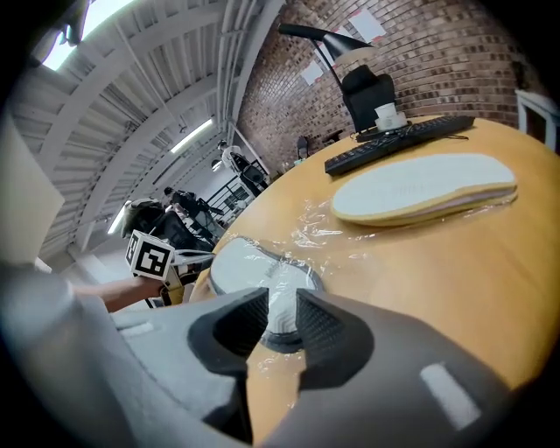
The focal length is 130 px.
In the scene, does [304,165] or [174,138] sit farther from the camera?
[174,138]

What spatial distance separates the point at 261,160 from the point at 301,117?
2.761 m

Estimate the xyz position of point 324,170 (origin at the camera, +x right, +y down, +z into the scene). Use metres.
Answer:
(0.134, -0.166, 0.386)

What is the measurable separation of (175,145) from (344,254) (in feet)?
12.202

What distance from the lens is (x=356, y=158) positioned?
250 mm

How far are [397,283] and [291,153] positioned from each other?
3.221 metres

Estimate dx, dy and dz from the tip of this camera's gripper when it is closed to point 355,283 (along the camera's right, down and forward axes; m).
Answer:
(0.080, 0.007, 0.006)

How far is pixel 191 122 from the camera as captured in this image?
2.660 metres

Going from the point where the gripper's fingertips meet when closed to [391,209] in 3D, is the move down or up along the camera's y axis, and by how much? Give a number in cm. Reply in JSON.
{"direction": "up", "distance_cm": 6.7}

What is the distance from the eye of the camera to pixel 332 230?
18.5 cm

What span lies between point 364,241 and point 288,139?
3006 millimetres

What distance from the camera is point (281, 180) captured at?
615 millimetres

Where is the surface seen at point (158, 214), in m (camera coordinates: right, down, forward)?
(-1.116, -0.075, 0.944)

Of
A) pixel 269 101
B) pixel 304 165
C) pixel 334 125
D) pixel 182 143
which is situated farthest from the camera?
pixel 182 143

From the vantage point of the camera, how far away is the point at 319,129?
175.5 centimetres

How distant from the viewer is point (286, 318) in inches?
4.16

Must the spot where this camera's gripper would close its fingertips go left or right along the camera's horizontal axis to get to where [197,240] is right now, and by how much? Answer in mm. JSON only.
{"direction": "left", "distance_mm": 892}

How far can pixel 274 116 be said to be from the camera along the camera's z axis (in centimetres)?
225.4

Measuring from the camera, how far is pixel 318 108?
147.1 centimetres

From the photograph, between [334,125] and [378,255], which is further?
[334,125]

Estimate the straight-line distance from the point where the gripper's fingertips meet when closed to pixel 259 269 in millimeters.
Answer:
71

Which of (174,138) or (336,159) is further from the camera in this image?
(174,138)

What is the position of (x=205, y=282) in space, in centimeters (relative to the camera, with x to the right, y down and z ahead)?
(-20.4, 15.9, 30.8)

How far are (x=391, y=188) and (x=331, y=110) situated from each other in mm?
1977

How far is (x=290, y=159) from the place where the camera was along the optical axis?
309.9 centimetres

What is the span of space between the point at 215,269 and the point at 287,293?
17.2 cm

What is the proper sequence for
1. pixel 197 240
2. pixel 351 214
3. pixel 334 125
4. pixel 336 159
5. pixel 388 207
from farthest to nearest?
pixel 334 125 > pixel 197 240 > pixel 336 159 > pixel 351 214 > pixel 388 207
